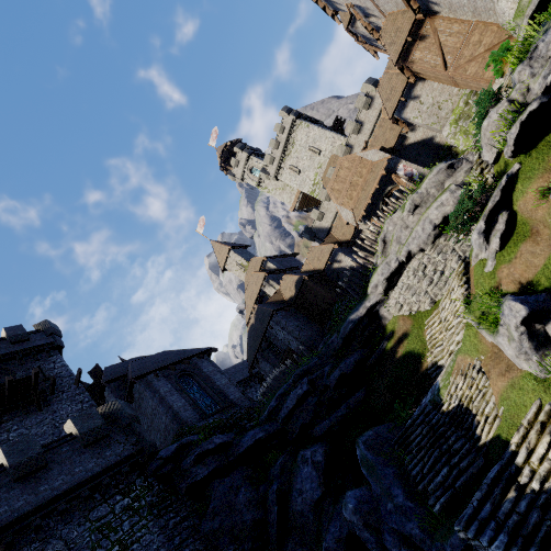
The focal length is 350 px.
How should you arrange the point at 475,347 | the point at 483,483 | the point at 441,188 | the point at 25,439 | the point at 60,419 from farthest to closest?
1. the point at 60,419
2. the point at 441,188
3. the point at 25,439
4. the point at 475,347
5. the point at 483,483

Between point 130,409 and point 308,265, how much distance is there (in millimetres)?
21702

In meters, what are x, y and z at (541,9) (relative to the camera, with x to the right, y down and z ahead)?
(12.52, -12.50, 16.88)

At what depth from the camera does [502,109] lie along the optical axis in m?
12.5

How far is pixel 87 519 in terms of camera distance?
1536cm

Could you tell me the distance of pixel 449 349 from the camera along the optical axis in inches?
612

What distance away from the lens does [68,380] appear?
2797 centimetres

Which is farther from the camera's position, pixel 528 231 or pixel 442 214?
pixel 442 214

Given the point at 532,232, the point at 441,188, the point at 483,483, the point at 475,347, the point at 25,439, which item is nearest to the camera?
the point at 483,483

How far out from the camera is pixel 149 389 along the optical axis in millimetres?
22738

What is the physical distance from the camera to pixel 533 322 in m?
9.62

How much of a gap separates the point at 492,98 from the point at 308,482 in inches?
710

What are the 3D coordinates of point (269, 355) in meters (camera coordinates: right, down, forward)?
(-0.57, 7.27, 31.68)

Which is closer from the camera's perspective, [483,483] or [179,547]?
[483,483]

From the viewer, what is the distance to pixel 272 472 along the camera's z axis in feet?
59.9

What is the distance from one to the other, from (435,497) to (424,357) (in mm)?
8332

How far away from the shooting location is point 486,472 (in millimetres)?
9862

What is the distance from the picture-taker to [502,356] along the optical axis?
1109 centimetres

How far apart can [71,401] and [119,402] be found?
9.23m

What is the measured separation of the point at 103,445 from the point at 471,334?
1830 cm

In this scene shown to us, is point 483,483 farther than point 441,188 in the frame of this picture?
No

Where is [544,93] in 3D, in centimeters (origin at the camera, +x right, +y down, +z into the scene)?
(911, -612, 1206)

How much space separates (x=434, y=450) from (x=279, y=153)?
177 ft
